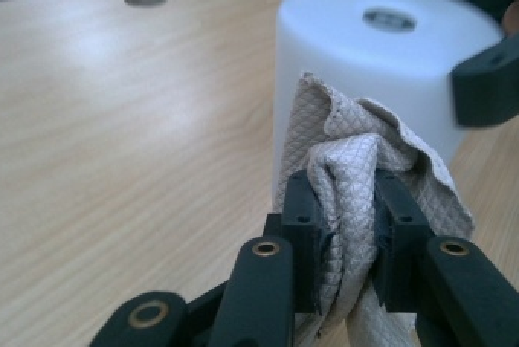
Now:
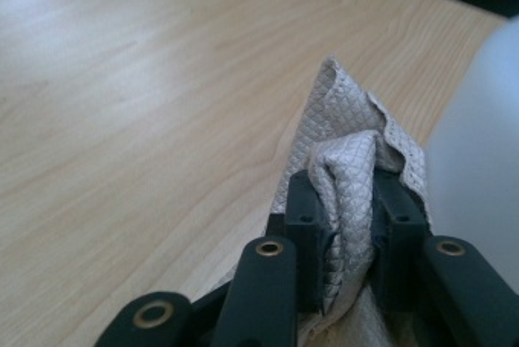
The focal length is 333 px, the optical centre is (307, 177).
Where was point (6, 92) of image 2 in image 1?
[53, 73]
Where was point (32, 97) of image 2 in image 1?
[71, 77]
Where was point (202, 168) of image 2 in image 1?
[187, 130]
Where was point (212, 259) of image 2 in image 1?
[183, 188]
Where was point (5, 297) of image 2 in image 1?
[34, 198]
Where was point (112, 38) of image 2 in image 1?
[136, 40]
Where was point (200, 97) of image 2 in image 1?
[197, 82]
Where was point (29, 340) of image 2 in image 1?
[46, 223]
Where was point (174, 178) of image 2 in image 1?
[165, 135]
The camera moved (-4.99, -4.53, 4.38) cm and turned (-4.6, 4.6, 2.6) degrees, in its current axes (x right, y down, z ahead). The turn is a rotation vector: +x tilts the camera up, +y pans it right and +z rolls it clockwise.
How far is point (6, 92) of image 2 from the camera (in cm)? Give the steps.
In image 1: (53, 73)
Lens distortion: small
With the camera's turn undone = (53, 73) rotated by (4.6, -4.6, -2.6) degrees = (-6, 48)
Disparity in y = 48 - 92 = -44 px
Pixels from centre = 48 - 177 = -129 px
Depth = (focal length * move down - pixels from centre * move ahead) / disparity = (333 * (-4.53) - (-129) * 4.38) / (-44) = (-1508.49 - (-565.02)) / (-44) = -943.47 / (-44) = 21.4 cm
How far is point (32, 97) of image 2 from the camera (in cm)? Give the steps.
In image 1: (71, 77)
Lens distortion: small
With the camera's turn undone = (71, 77) rotated by (4.6, -4.6, -2.6) degrees = (15, 52)
Disparity in y = 52 - 97 = -45 px
Pixels from centre = 52 - 177 = -125 px
Depth = (focal length * move down - pixels from centre * move ahead) / disparity = (333 * (-4.53) - (-125) * 4.38) / (-45) = (-1508.49 - (-547.5)) / (-45) = -960.99 / (-45) = 21.4 cm
